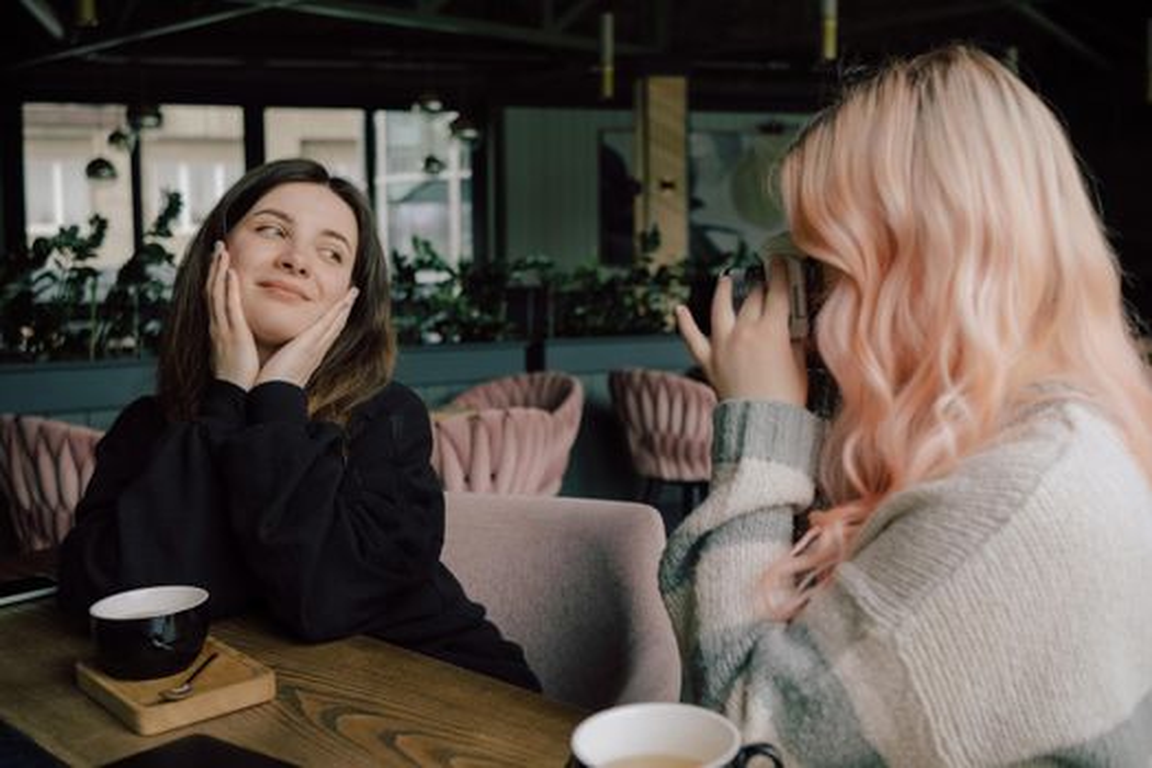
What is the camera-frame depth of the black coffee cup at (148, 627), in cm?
123.5
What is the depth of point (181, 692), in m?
1.219
